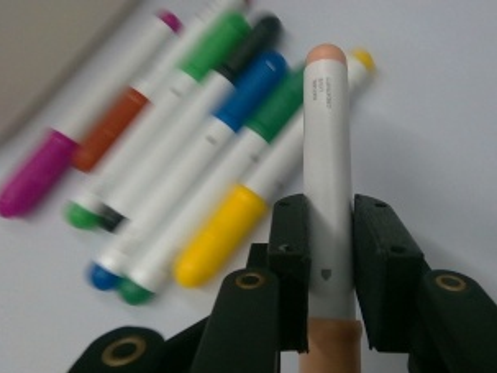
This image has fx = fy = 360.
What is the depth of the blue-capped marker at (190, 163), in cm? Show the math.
Real span ≈ 13.5 cm
Edge pixels: (94, 283), (278, 54)
Span in pixels = √((278 − 94)² + (283 − 54)²) = 294 px
Depth = focal length × real span ÷ span in pixels = 360 × 13.5 ÷ 294 = 16.5 cm
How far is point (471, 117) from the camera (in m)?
0.168
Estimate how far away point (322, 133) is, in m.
0.110
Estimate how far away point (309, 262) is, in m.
0.075
